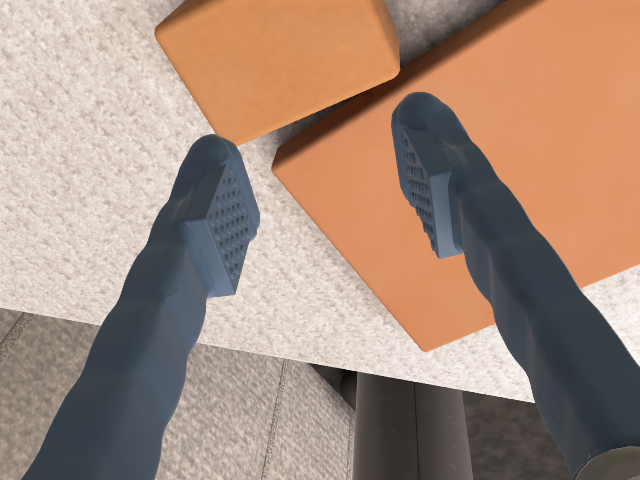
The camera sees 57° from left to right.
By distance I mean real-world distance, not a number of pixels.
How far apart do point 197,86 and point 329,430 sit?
1284mm

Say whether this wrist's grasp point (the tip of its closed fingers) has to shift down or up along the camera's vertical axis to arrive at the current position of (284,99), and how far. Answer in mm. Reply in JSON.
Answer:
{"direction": "up", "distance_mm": 47}

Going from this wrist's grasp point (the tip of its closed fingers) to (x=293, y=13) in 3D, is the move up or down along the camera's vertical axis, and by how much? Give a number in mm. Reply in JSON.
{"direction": "up", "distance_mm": 80}

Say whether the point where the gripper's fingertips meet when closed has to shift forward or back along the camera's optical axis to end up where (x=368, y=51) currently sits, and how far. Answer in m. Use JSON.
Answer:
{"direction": "forward", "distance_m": 0.097}

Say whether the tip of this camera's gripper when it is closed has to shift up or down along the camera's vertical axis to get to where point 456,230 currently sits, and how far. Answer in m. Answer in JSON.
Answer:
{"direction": "down", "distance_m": 0.019}

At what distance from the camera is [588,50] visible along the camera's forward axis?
0.960 feet

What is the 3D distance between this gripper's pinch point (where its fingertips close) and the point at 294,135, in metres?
0.197

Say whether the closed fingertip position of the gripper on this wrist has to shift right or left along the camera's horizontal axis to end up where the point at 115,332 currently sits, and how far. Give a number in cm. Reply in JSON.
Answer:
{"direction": "left", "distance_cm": 4.0}

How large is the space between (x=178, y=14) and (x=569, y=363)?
24.6 cm

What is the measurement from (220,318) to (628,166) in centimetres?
30.1

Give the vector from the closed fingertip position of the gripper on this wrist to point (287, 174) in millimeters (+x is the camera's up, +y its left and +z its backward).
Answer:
(17, 20, -173)

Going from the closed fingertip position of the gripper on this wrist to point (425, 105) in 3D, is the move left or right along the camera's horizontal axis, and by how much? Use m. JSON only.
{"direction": "right", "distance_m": 0.027}

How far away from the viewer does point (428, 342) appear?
1.366 feet

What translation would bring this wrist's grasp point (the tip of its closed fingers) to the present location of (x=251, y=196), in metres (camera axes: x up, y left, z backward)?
(-0.009, 0.021, 0.001)

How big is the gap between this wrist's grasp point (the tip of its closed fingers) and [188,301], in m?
0.062

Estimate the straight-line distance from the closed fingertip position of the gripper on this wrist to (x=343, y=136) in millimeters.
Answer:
160

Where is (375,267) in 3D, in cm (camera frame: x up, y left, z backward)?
(-1.8, -3.6, -38.2)

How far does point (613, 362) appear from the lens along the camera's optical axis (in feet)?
0.280

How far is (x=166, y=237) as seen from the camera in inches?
5.55

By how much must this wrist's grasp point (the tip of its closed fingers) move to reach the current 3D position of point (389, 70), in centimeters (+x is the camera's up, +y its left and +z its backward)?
(5.8, -3.2, -10.2)
